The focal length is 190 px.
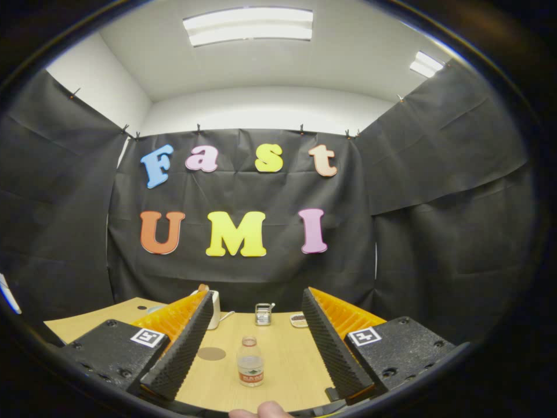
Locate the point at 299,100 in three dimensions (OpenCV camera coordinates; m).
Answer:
(0.287, -1.489, 1.918)

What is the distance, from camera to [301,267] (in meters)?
1.047

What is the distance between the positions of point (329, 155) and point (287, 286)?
1.052 metres

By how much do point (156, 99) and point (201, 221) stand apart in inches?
104.38

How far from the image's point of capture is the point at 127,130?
1.200 meters

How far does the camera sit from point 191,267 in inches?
38.42

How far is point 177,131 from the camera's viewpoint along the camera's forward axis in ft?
4.366

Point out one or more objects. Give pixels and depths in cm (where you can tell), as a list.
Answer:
- small metal holder (263,314): 74.3 cm
- wooden table (286,359)
- round brown coaster (211,353): 43.0 cm
- small clear plastic bottle (249,362)
- little dish (298,319): 74.3 cm
- white cup (216,313)

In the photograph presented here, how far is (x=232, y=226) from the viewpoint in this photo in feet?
3.565

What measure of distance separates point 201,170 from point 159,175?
0.333m

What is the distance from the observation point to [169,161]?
3.987ft

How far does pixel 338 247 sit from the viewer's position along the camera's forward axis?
1110 millimetres

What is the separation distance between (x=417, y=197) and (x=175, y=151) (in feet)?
5.404

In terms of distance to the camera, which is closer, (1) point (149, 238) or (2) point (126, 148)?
(1) point (149, 238)

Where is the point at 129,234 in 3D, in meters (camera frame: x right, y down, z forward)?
(-1.011, 0.195, 1.000)

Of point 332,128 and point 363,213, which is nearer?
point 363,213

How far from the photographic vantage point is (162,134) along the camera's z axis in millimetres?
1304

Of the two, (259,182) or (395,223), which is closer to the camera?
(395,223)
